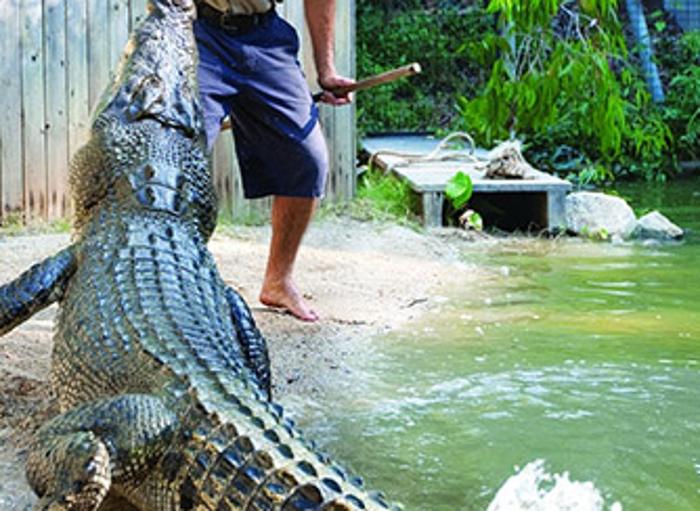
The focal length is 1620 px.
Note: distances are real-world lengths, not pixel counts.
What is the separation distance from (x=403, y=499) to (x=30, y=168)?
3.61 m

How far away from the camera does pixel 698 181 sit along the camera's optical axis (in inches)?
424

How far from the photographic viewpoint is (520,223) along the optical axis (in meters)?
8.43

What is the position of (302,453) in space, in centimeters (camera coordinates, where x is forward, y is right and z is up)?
(327, -9, -40)

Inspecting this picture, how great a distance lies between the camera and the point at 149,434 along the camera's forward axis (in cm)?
340

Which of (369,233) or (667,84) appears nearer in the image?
(369,233)

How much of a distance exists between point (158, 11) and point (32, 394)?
1.32 m

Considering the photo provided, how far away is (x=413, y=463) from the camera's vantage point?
4161 mm

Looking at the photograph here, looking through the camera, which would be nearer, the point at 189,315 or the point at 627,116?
the point at 189,315

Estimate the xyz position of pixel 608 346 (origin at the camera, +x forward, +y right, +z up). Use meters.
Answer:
(5.49, 0.88, -0.31)

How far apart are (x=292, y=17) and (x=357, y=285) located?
5.77ft

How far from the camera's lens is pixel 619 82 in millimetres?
10819

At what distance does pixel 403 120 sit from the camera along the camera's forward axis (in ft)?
37.1

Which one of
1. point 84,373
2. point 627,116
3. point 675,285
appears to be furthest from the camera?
point 627,116

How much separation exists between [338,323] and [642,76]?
21.4ft

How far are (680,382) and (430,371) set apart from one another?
78 centimetres

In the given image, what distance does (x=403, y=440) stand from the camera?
436cm

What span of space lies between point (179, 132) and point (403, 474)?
142cm

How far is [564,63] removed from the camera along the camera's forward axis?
31.1 feet

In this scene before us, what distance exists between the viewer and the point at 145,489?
11.3 ft

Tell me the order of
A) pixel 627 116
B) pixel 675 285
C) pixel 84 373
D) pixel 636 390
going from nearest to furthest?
pixel 84 373, pixel 636 390, pixel 675 285, pixel 627 116

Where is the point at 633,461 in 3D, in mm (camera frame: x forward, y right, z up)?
(4211, 738, -536)
